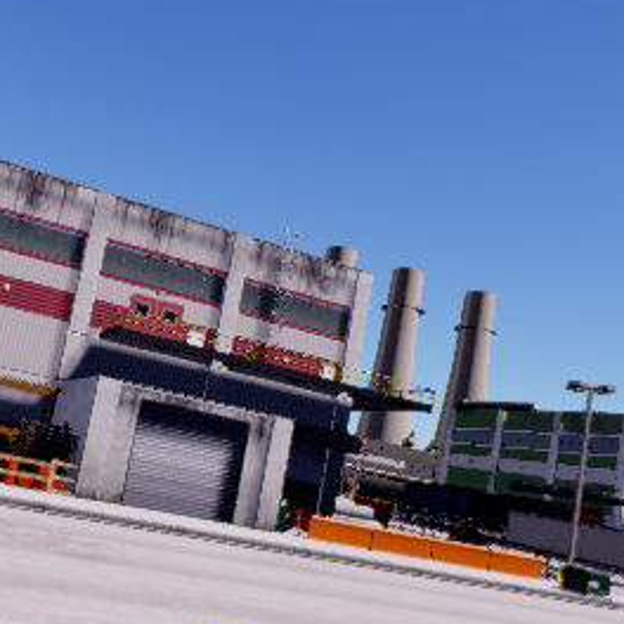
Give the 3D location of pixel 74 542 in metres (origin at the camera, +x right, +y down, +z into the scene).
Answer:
(-6.07, 5.90, 18.13)

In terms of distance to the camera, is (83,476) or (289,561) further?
(83,476)

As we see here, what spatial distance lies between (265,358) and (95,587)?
2909cm

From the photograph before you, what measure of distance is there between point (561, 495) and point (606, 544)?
22.8m

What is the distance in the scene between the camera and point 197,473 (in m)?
31.3

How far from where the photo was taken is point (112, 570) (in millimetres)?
15374

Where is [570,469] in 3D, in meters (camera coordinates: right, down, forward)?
(25.23, 16.56, 85.13)

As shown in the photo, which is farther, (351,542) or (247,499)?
(351,542)

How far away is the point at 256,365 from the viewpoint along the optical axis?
38298 millimetres

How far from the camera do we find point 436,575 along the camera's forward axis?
30.9m

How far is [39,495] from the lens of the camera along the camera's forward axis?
2571cm

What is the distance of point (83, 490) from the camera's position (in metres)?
28.2

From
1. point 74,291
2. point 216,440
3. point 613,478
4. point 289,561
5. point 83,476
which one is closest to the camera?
point 289,561

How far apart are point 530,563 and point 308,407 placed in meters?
13.2

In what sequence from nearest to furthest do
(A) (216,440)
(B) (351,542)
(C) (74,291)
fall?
(A) (216,440) → (B) (351,542) → (C) (74,291)

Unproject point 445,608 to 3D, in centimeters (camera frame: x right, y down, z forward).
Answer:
(345, 835, 2207)

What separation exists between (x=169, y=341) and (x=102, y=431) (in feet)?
26.2

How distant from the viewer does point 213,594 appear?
50.8ft

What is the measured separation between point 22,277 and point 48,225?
119 inches

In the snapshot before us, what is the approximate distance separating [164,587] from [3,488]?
13.3m

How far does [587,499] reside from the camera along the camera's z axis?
3183 inches

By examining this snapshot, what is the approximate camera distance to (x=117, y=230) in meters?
38.4
